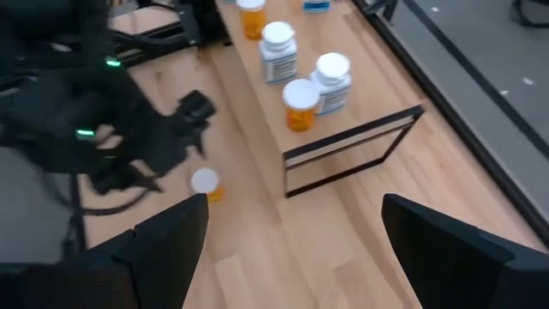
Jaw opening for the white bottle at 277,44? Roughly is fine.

0.05 meters

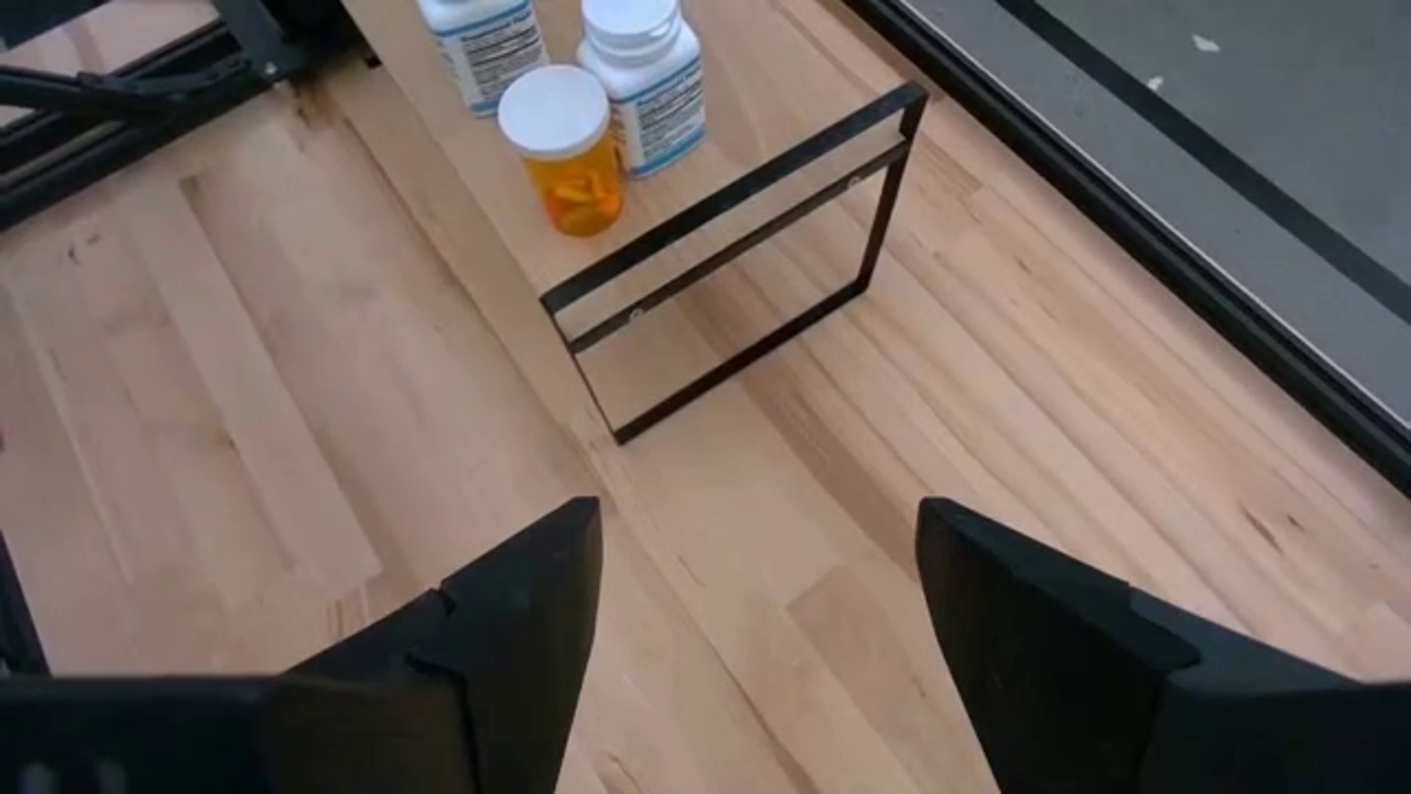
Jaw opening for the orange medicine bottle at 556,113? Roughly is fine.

0.04 meters

